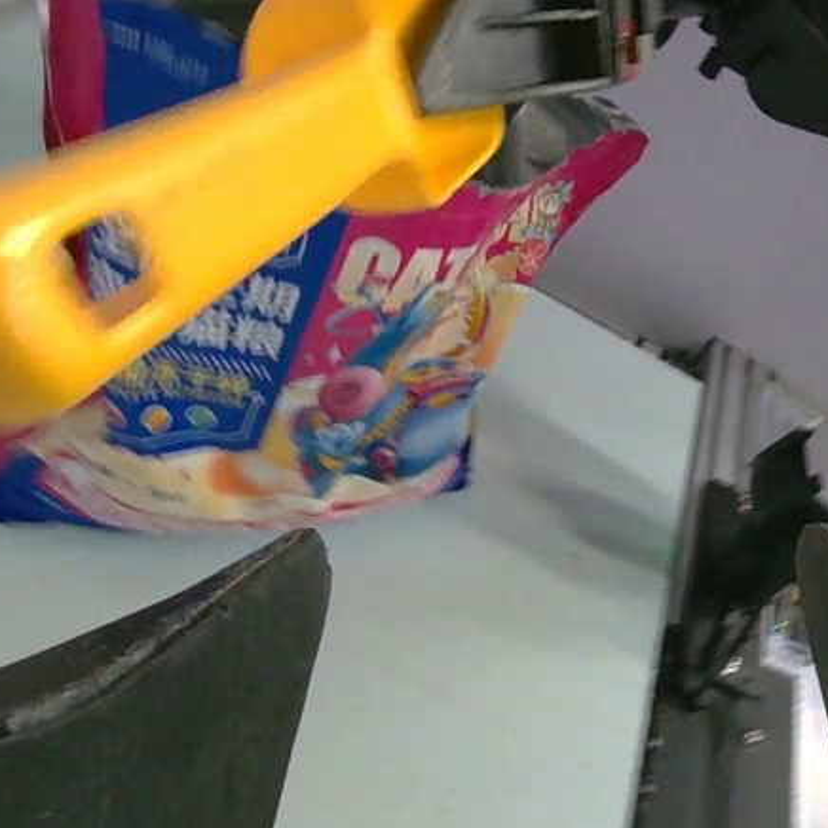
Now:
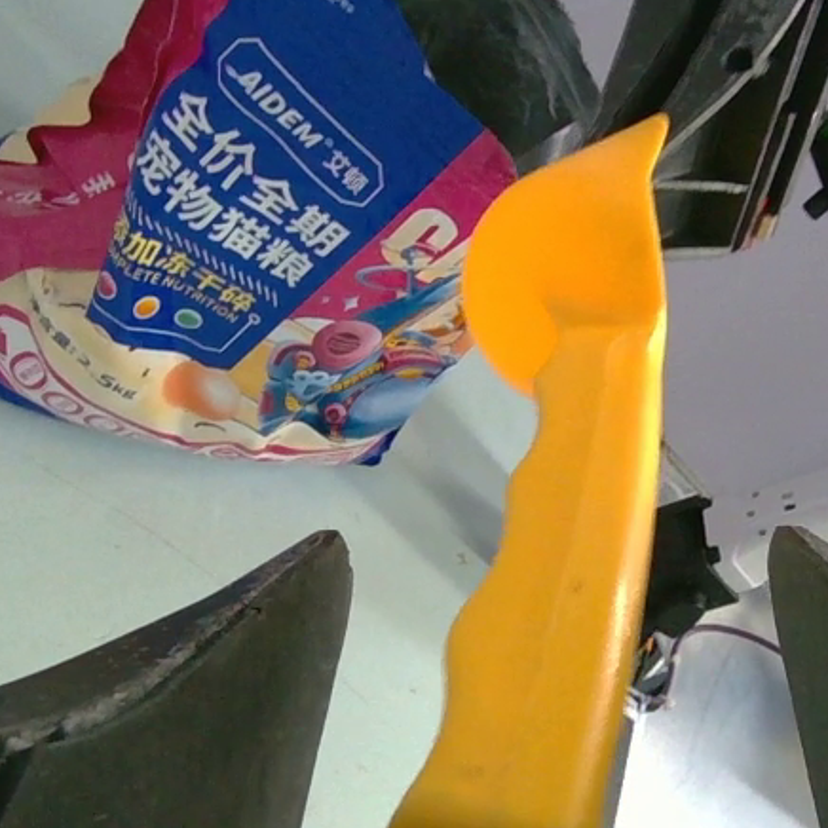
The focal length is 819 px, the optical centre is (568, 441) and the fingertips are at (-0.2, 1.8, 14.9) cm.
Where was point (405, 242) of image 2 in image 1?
[355, 279]
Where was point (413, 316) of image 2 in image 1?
[401, 345]
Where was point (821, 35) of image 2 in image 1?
out of view
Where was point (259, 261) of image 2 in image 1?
[235, 344]
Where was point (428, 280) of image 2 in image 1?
[396, 307]
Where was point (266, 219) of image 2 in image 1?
[221, 303]
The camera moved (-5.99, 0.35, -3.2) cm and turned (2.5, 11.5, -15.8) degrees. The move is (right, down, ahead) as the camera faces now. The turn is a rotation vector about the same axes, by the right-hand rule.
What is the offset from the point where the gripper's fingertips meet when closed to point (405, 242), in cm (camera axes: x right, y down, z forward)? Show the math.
Match in image 1: (355, 279)
Lens distortion: small
Corrected for the turn = (355, 279) rotated by (-2.5, -11.5, 15.8) degrees = (225, 227)
Parallax in x = 225 - 405 = -180 px
Pixels from centre = 225 - 568 = -343 px
Depth = (focal length * move right - pixels from centre * move ahead) / parallax = (819 * (-5.99) - (-343) * (-3.2)) / (-180) = (-4905.81 - 1097.6) / (-180) = -6003.41 / (-180) = 33.4 cm
Right of the camera = (x - centre x) * depth / focal length = (405 - 568) * 33.4 / 819 = -6.6 cm
Down from the camera = (y - centre y) * depth / focal length = (242 - 441) * 33.4 / 819 = -8.1 cm
Offset = (right, down, depth) - fingertips = (-6.6, -8.1, 33.4) - (-0.2, 1.8, 14.9) = (-6.4, -9.9, 18.5) cm
Between the fingers? no
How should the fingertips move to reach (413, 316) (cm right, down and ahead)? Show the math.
Match in image 1: (401, 345)
Lens distortion: small
Corrected for the turn = (401, 345) rotated by (-2.5, -11.5, 15.8) degrees = (254, 309)
Parallax in x = 254 - 413 = -159 px
Pixels from centre = 254 - 568 = -314 px
Depth = (focal length * move right - pixels from centre * move ahead) / parallax = (819 * (-5.99) - (-314) * (-3.2)) / (-159) = (-4905.81 - 1004.8) / (-159) = -5910.61 / (-159) = 37.2 cm
Right of the camera = (x - centre x) * depth / focal length = (413 - 568) * 37.2 / 819 = -7.0 cm
Down from the camera = (y - centre y) * depth / focal length = (316 - 441) * 37.2 / 819 = -5.7 cm
Offset = (right, down, depth) - fingertips = (-7.0, -5.7, 37.2) - (-0.2, 1.8, 14.9) = (-6.8, -7.5, 22.3) cm
Between the fingers? no
